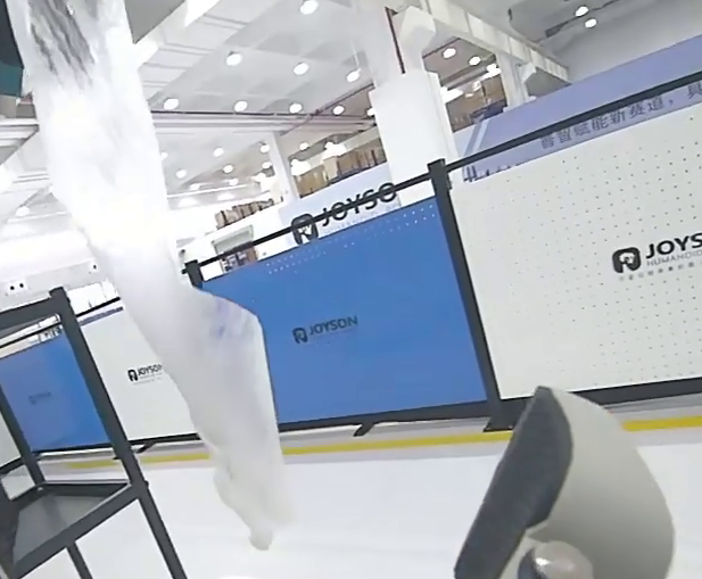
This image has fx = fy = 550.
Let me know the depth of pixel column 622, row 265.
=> The range from the camera to pixel column 622, row 265 is 2.18m.
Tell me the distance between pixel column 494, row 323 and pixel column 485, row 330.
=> The vector from pixel column 494, row 323 to pixel column 485, row 330 has a length of 0.05m.
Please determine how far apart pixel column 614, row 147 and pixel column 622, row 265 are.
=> distance from pixel column 614, row 147 to pixel column 622, row 265 is roughly 0.42m
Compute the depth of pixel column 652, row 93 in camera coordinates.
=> The distance between the camera and pixel column 652, row 93 comes out to 2.05m.
